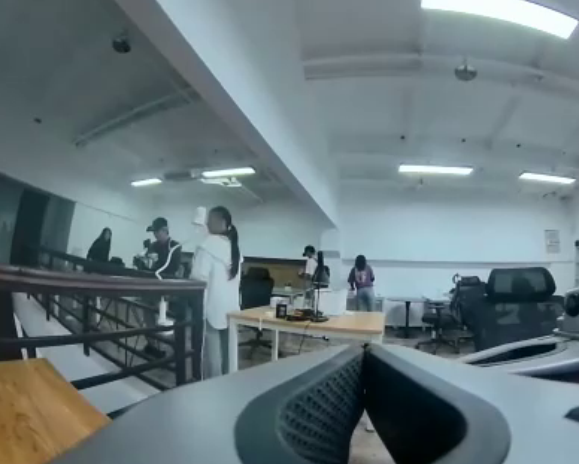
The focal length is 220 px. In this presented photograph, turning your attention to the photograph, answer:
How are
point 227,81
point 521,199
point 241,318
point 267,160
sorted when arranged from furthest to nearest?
point 521,199
point 267,160
point 241,318
point 227,81

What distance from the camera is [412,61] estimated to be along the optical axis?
200.9cm

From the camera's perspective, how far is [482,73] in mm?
1715

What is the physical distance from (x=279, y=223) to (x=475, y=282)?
14.092ft

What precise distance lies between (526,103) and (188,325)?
4.53 m

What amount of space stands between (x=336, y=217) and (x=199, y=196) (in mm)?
3702

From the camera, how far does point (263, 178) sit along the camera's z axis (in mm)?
5350

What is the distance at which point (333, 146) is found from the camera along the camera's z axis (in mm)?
4031

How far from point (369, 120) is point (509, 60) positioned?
2.21 meters

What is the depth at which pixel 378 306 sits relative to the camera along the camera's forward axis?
13.821ft

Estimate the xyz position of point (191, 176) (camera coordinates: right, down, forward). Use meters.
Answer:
(-2.096, -1.144, 4.865)

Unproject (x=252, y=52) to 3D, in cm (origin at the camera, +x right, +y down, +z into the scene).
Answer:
(-37.5, -139.4, 158.9)

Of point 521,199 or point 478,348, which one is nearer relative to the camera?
point 478,348

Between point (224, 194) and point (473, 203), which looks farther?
point (224, 194)

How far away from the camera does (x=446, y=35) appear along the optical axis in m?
1.58

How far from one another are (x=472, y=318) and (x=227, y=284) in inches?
72.70

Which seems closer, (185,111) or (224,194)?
(185,111)

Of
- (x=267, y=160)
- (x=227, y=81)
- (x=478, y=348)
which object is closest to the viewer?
(x=478, y=348)

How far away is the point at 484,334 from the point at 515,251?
4.64m

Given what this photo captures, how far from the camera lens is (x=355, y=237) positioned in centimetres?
468.0

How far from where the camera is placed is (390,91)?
8.483ft

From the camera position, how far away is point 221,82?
1.36m

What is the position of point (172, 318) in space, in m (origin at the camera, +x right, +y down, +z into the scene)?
(-0.746, 0.517, 1.371)
